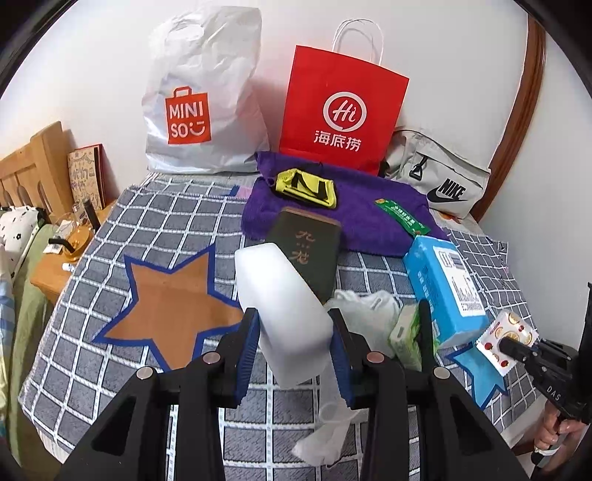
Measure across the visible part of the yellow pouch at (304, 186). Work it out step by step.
Physical span ≈ 10.3 cm
Edge pixels: (276, 177), (336, 196)
Span in the image = √((336 - 276)² + (196 - 177)²) = 63 px
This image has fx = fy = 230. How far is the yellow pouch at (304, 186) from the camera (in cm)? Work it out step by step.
Depth = focal length × physical span / span in the image = 230 × 10.3 / 63 = 37.6 cm
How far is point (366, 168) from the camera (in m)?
0.45
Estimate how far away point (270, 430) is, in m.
0.16
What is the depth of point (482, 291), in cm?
31.1
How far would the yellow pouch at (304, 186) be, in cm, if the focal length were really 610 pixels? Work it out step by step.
Depth = focal length × physical span / span in the image = 610 × 10.3 / 63 = 99.7 cm
